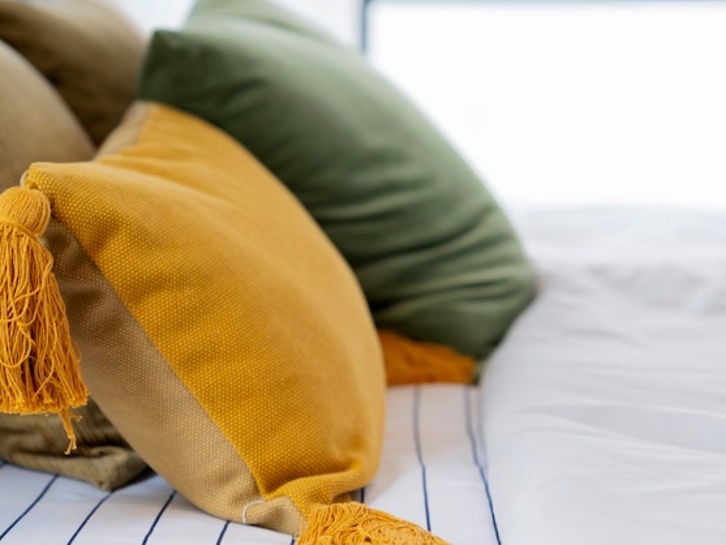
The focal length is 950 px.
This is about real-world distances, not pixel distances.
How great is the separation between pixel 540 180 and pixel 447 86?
0.47 metres

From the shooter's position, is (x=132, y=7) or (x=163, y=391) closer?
(x=163, y=391)

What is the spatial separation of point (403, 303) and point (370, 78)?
0.31 m

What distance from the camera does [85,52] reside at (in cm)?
118

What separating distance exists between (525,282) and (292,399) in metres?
0.59

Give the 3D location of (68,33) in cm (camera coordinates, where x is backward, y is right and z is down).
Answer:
(-116, -36, -29)

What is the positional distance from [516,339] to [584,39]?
7.89ft

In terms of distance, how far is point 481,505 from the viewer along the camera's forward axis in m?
0.76

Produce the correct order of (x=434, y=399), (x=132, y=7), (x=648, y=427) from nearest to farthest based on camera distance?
(x=648, y=427) < (x=434, y=399) < (x=132, y=7)

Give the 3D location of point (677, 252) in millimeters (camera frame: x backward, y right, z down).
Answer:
(-1394, 459, -30)

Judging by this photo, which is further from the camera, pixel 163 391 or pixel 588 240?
pixel 588 240

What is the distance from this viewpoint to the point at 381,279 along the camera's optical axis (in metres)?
1.16

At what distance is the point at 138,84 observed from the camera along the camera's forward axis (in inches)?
42.6

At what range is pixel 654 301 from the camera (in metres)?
1.21

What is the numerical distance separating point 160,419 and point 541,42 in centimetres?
285

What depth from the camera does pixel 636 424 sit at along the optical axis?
0.82m

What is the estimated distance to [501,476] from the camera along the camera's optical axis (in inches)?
30.2

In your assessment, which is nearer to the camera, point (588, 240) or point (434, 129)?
point (434, 129)

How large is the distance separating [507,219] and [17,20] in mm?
665

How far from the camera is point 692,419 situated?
2.67ft

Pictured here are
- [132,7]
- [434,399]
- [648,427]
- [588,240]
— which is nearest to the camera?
[648,427]

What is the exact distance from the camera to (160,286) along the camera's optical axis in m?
0.69

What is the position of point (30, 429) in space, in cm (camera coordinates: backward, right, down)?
(-81, -28, 13)
